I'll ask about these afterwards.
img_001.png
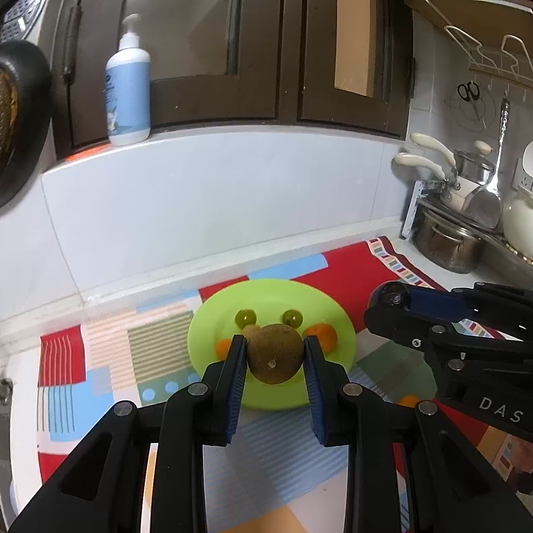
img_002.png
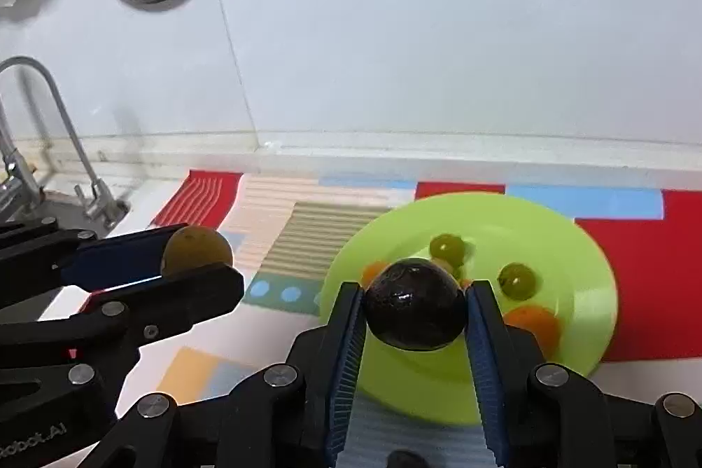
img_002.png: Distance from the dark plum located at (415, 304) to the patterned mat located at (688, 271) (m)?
The actual distance between the patterned mat located at (688, 271) and the dark plum located at (415, 304) is close to 0.306 metres.

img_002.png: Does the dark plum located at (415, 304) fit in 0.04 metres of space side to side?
yes

